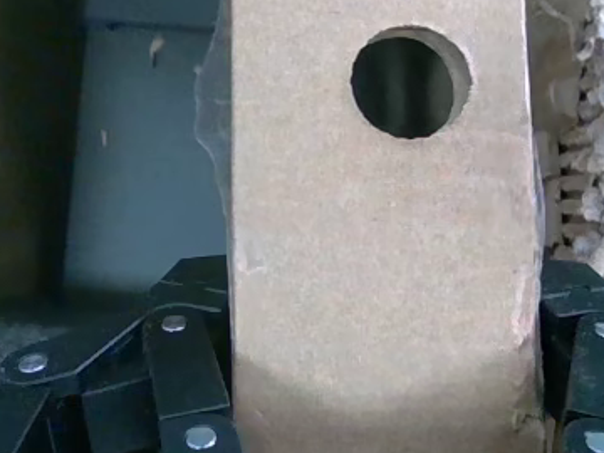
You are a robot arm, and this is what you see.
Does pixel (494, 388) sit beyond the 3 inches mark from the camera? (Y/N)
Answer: Y
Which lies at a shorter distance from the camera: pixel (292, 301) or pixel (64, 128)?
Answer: pixel (292, 301)
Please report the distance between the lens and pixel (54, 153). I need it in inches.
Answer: 19.7 inches
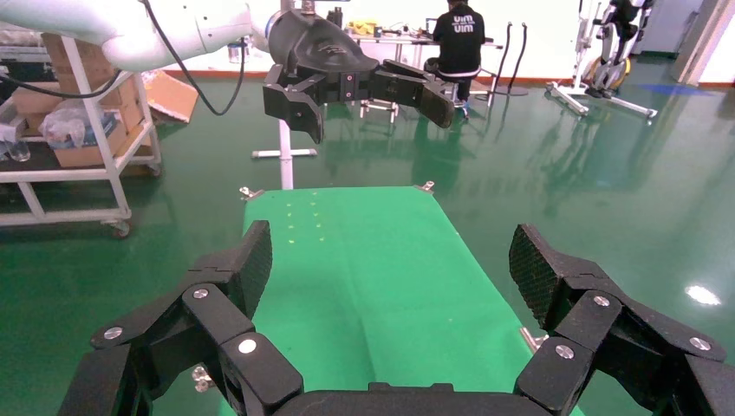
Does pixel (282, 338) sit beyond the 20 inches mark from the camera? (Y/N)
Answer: Y
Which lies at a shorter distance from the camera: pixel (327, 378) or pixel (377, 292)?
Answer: pixel (327, 378)
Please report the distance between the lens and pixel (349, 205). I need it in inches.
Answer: 47.4 inches
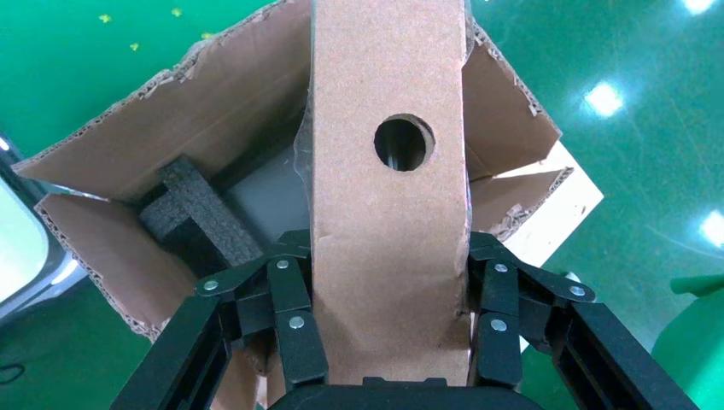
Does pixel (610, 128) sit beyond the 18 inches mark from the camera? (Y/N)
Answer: Y
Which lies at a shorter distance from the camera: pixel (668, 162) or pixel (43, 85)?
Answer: pixel (43, 85)
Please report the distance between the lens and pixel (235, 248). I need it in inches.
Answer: 18.2 inches
